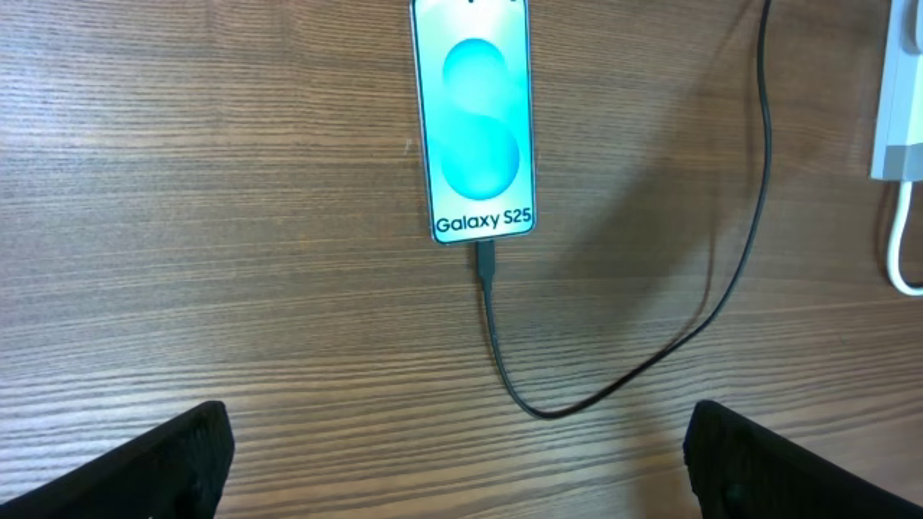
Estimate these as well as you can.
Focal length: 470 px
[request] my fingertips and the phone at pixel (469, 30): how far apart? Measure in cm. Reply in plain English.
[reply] 24.3 centimetres from the fingertips.
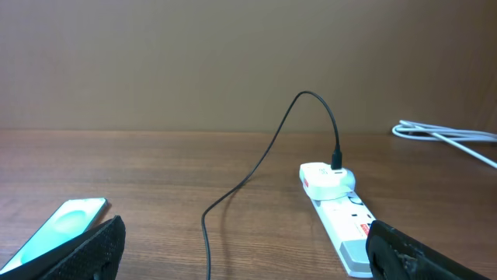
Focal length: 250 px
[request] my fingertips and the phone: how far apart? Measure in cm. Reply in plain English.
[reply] 38.3 centimetres from the fingertips.
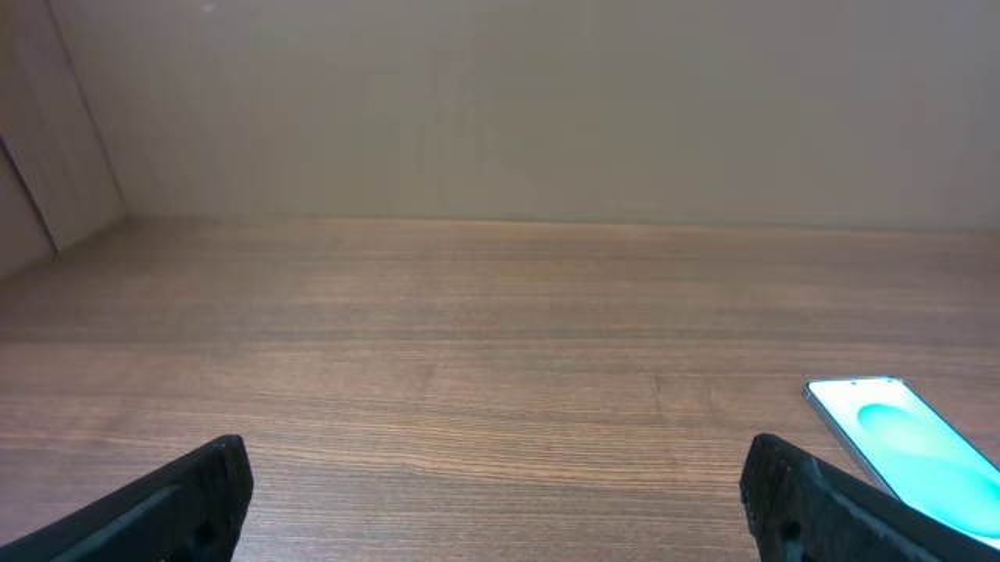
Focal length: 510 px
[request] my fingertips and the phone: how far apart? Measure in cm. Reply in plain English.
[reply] 32.7 centimetres from the fingertips.
